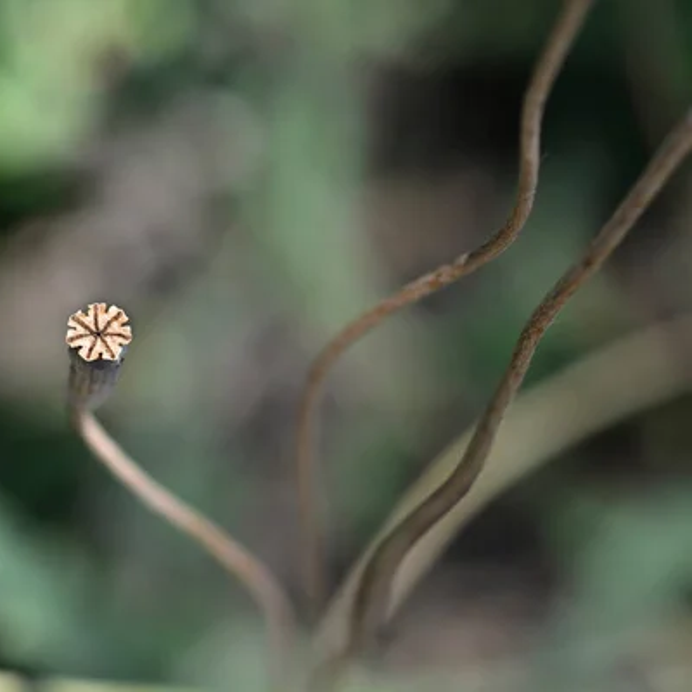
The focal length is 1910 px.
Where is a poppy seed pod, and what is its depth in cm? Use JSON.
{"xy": [96, 353], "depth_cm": 16.2}
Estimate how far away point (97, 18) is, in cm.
29.8
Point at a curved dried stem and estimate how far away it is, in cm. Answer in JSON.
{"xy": [504, 397], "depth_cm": 16.1}
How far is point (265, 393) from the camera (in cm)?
33.5
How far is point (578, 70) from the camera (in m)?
0.34
